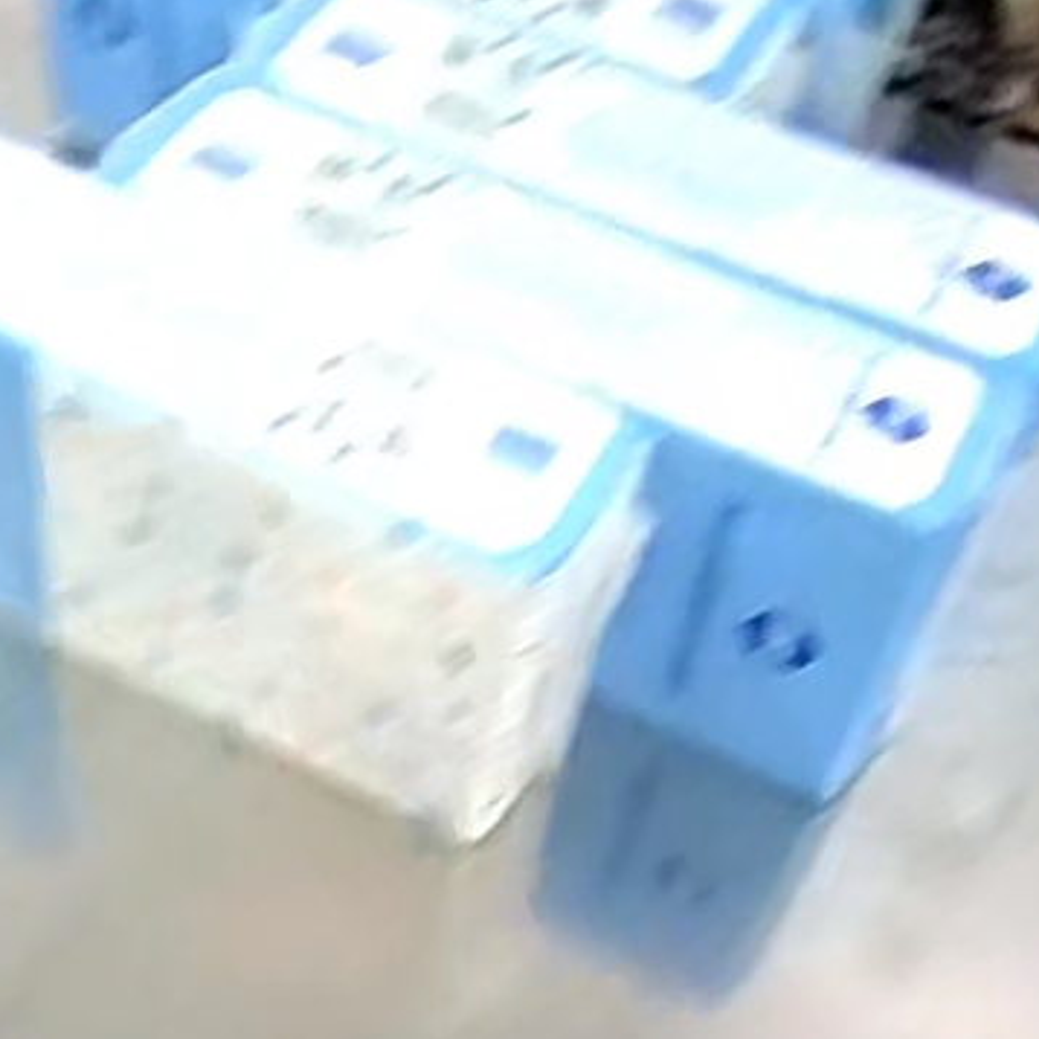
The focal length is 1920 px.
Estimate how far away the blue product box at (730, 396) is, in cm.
72.6
